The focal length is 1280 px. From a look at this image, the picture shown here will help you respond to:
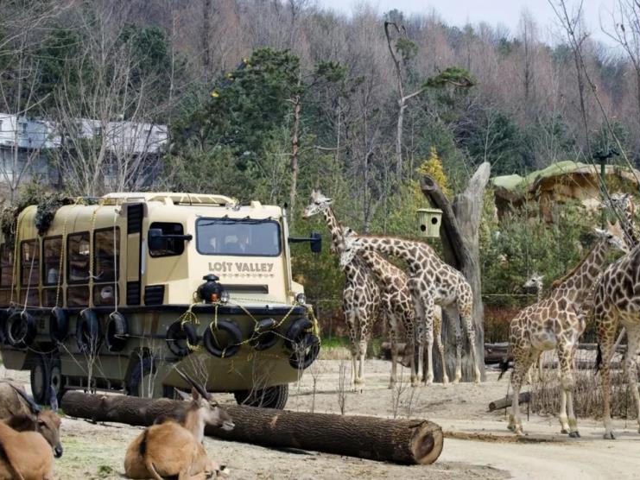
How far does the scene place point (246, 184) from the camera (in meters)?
44.7

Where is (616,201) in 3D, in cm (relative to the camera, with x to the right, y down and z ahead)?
(422, -55, 1813)

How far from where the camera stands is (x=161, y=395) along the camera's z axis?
16.1m

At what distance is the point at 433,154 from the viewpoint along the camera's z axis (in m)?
49.8

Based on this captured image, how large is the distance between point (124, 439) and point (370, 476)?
289 cm

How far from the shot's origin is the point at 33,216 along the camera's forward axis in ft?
63.5

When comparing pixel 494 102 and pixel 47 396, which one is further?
pixel 494 102

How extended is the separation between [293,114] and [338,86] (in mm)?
6715

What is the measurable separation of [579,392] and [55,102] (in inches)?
1370

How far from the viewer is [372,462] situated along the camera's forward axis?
38.1 feet

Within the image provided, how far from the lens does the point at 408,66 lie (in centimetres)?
7231

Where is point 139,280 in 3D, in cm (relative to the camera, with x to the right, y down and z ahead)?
(-233, 52, 1663)

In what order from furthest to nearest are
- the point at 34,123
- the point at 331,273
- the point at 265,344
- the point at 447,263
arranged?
the point at 34,123 → the point at 331,273 → the point at 447,263 → the point at 265,344

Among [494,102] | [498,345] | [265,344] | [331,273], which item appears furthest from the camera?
[494,102]

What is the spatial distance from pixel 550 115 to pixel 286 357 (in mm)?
54005

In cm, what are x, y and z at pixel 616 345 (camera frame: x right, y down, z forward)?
(354, 126, 1520)

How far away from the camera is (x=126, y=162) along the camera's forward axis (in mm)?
34002

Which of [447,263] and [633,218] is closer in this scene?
[633,218]

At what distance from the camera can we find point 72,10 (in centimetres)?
5142

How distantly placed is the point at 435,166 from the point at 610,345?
33.9 metres

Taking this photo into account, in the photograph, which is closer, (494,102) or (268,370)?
(268,370)

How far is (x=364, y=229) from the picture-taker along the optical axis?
115ft

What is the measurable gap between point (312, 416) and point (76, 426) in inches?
113
